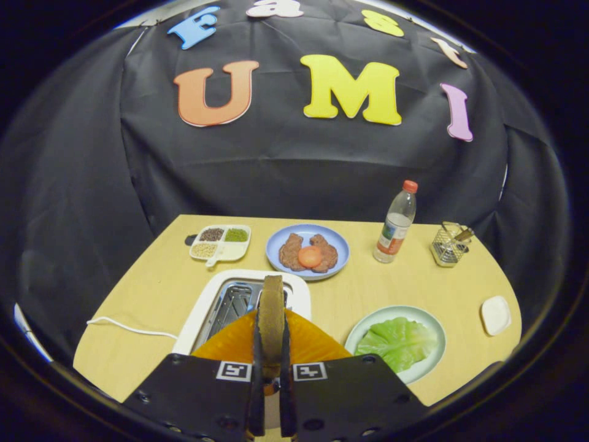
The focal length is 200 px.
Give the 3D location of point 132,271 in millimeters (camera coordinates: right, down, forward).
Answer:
(-434, 158, 383)

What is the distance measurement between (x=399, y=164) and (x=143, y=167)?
1.048 m

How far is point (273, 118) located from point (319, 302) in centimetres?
65.6

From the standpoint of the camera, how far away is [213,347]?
7.6 centimetres

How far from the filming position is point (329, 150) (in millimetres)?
658

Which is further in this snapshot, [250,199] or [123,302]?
[250,199]

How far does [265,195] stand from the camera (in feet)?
2.449

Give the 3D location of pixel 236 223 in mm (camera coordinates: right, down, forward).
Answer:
(-191, 10, 634)

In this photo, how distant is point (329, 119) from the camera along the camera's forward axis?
60.2 centimetres

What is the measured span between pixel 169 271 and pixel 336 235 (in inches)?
18.06

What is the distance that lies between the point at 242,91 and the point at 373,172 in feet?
1.946

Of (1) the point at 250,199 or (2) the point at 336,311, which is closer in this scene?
(2) the point at 336,311

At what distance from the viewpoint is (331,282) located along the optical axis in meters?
0.424

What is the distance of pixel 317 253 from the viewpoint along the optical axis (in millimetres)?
465

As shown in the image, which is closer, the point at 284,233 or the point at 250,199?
the point at 284,233

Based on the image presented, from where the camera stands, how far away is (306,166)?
68.9 cm

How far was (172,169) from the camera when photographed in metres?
0.656

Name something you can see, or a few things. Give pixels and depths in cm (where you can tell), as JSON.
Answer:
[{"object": "flat green lettuce leaf", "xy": [396, 341], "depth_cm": 23.6}, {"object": "red cap", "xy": [410, 186], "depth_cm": 36.6}, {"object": "pale green round plate", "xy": [426, 318], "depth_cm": 27.5}, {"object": "wire basket", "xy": [449, 245]}, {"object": "blue round plate", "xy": [335, 245], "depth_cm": 51.7}, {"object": "red tomato slice", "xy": [310, 256], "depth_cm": 45.5}]
